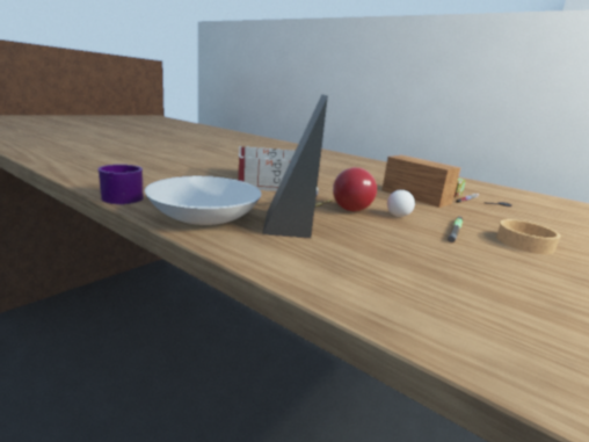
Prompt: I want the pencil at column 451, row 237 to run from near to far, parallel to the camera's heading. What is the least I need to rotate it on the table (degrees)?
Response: 27

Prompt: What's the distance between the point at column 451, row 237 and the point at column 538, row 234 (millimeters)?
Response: 145

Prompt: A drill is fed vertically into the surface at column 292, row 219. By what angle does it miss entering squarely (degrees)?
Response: 90

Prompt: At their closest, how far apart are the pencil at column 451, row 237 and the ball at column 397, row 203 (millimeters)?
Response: 60

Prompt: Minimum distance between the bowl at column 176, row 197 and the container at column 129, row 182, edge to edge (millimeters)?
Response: 33

